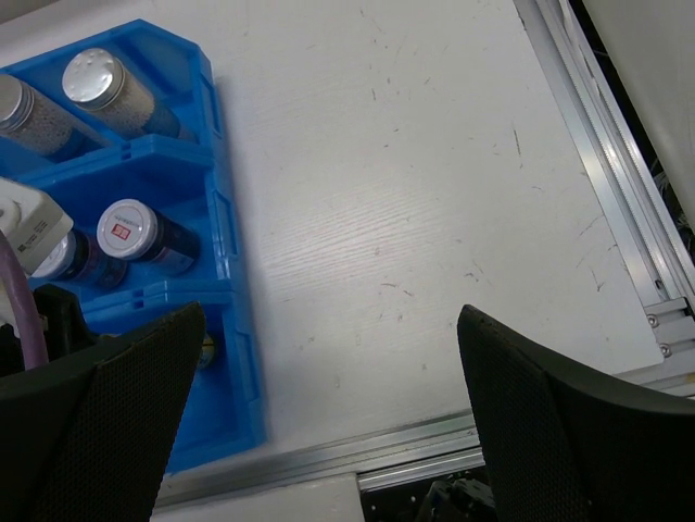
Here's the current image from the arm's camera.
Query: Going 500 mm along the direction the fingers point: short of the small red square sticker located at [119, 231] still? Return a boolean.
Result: false
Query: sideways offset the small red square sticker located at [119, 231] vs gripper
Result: 22.1 cm left
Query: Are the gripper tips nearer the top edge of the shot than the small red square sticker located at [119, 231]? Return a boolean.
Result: false
